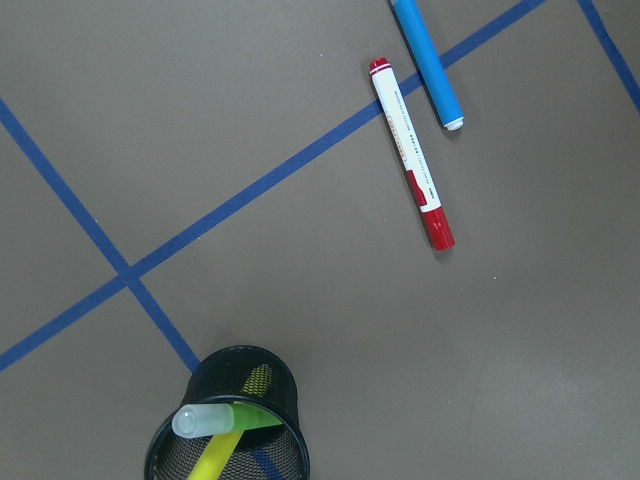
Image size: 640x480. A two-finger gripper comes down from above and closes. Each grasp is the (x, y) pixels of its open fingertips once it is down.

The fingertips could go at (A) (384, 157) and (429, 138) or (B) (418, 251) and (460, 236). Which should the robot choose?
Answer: A

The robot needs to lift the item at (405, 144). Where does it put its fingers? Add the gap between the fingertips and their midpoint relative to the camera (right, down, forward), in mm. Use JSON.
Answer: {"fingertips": [[387, 166], [432, 148]], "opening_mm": 36, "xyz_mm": [66, -60, 338]}

